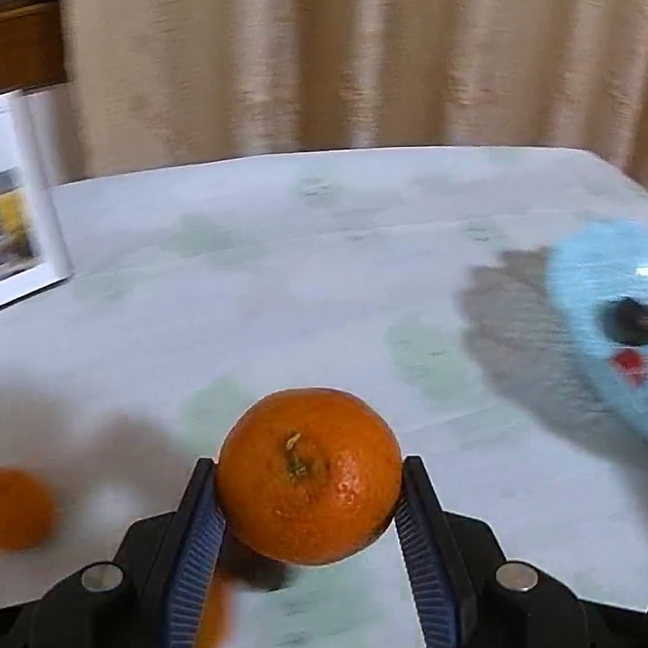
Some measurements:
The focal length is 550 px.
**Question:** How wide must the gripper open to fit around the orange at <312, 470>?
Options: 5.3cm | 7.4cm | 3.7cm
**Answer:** 3.7cm

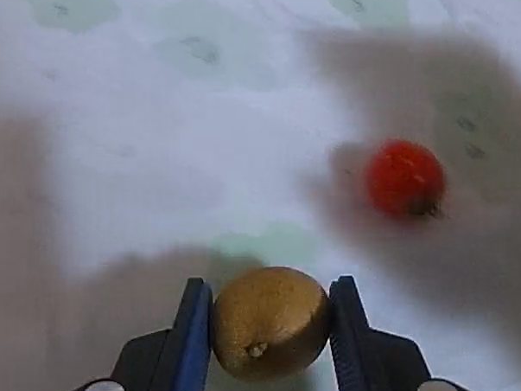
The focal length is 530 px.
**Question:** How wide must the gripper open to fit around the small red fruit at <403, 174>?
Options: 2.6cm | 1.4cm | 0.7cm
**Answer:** 2.6cm

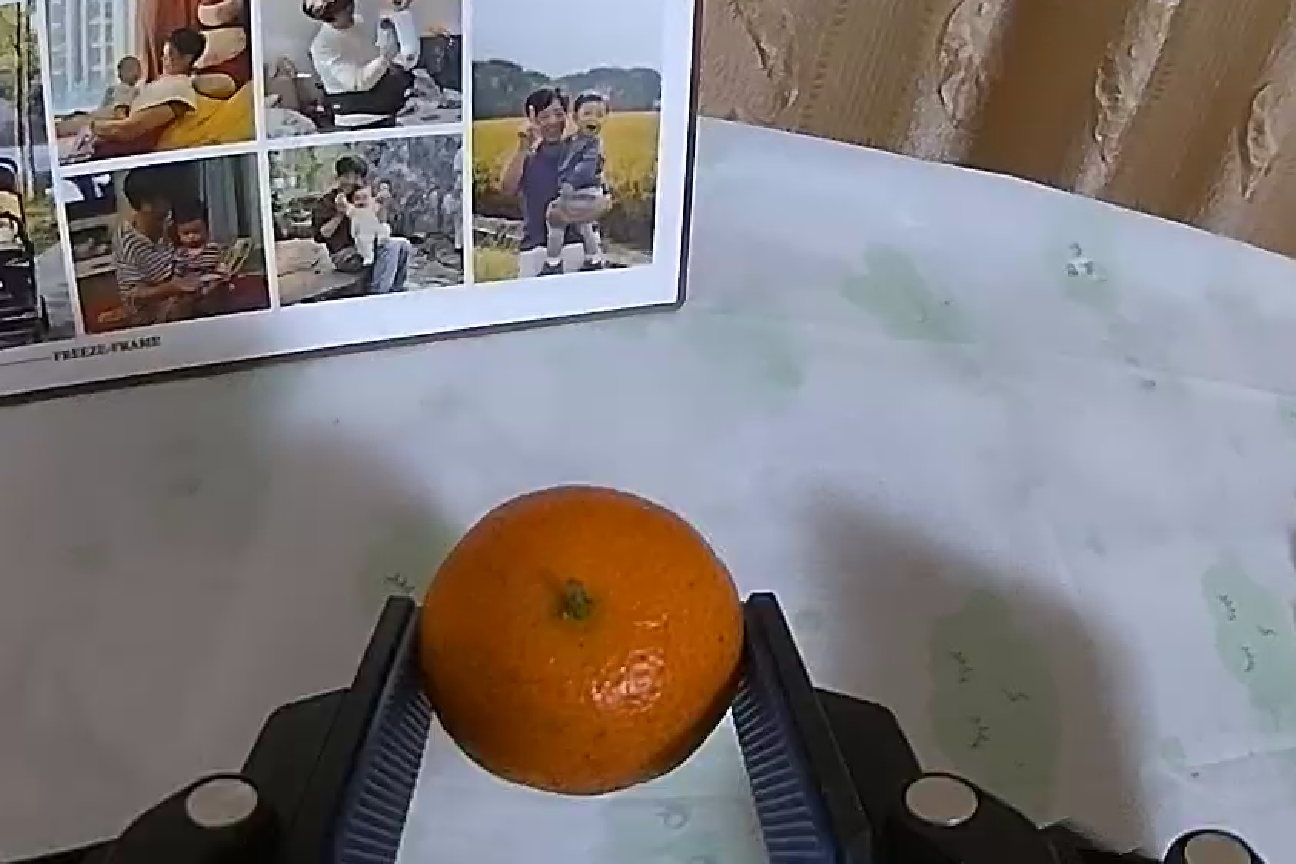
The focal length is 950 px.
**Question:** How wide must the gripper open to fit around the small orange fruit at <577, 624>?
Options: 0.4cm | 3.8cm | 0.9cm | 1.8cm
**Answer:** 3.8cm

